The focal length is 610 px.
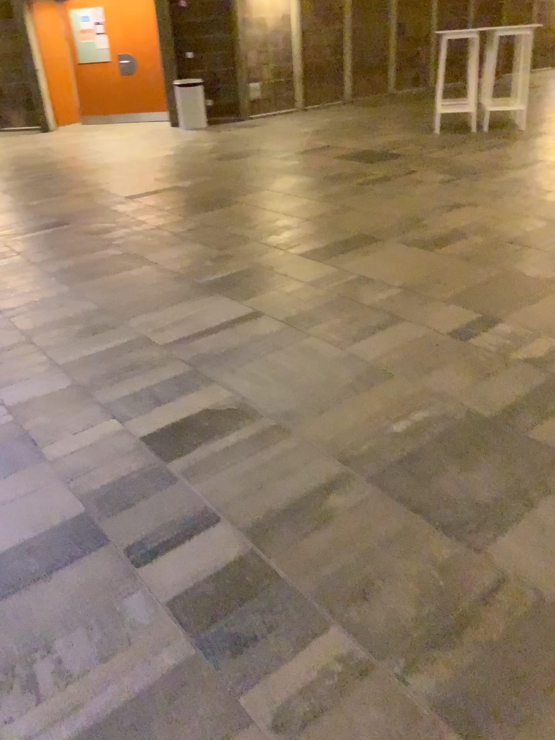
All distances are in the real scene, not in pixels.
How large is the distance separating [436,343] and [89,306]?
198cm

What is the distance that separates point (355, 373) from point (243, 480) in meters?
0.83

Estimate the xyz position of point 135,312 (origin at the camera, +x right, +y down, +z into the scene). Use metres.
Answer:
(-0.79, -0.28, 3.44)

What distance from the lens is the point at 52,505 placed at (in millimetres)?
2006

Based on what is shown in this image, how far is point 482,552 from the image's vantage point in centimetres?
173

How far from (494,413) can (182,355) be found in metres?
1.43

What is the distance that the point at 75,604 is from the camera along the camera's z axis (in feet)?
5.38

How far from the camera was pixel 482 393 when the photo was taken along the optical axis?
2.47 m

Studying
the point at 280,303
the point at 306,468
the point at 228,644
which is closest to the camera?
the point at 228,644

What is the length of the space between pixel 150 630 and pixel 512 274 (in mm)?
2932

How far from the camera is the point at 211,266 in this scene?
4055 millimetres

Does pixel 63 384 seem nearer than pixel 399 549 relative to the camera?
No

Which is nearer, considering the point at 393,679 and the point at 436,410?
the point at 393,679

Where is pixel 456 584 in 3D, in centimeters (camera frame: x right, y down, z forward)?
(48, 60, 164)

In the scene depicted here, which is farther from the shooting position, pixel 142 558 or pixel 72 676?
pixel 142 558

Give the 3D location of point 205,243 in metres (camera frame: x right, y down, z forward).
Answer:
(-0.52, -0.88, 4.51)

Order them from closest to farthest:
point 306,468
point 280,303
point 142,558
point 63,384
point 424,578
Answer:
point 424,578 < point 142,558 < point 306,468 < point 63,384 < point 280,303

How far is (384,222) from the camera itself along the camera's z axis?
4.72 meters

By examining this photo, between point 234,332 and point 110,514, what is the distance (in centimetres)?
137

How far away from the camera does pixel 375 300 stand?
11.0 ft

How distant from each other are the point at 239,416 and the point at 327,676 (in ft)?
3.80

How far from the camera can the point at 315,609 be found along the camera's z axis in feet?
5.21

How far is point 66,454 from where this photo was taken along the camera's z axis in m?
2.26
